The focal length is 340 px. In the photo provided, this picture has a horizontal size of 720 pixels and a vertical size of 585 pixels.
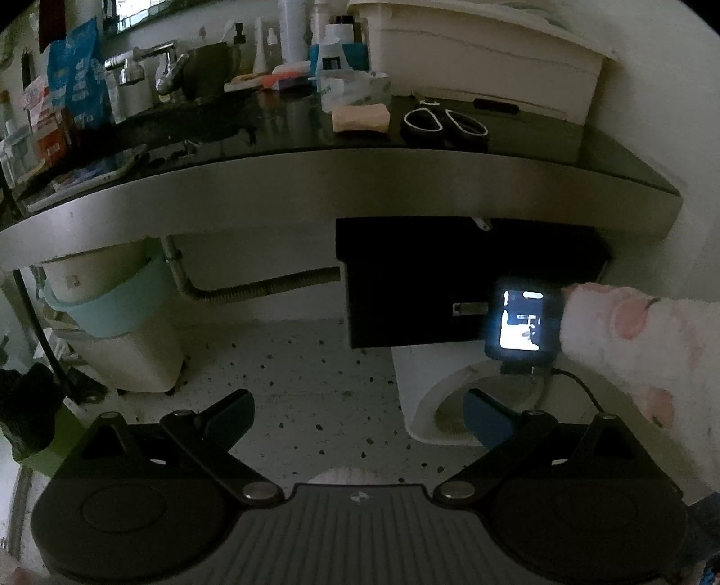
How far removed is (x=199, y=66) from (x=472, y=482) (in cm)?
78.7

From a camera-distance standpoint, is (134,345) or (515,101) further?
(134,345)

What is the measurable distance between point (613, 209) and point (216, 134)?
1.521ft

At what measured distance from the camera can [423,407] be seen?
66.9cm

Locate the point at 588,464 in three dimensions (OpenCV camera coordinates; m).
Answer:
(0.056, 0.037, 0.062)

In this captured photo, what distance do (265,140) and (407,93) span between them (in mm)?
247

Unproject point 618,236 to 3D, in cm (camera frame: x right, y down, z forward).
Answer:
(44.6, -13.2, 44.3)

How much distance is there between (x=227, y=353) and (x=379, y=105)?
948 millimetres

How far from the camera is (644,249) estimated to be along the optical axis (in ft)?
1.26

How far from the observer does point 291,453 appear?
0.82 meters

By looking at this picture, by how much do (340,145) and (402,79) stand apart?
0.24 metres

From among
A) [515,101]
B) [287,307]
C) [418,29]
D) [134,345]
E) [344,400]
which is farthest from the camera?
[287,307]

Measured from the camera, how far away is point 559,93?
376 mm

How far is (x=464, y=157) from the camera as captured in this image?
0.26 metres

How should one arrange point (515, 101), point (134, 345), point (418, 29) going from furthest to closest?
point (134, 345)
point (515, 101)
point (418, 29)

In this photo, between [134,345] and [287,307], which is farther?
[287,307]

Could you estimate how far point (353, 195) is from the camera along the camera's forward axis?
11.29 inches

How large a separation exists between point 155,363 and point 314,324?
1.770 ft

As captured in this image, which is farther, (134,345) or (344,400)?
(344,400)

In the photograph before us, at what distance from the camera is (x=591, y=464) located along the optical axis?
0.201 feet

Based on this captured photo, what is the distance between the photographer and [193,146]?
289 millimetres

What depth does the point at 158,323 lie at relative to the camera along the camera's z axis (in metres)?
0.80

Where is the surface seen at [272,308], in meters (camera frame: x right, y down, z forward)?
(-0.298, -0.014, 1.107)
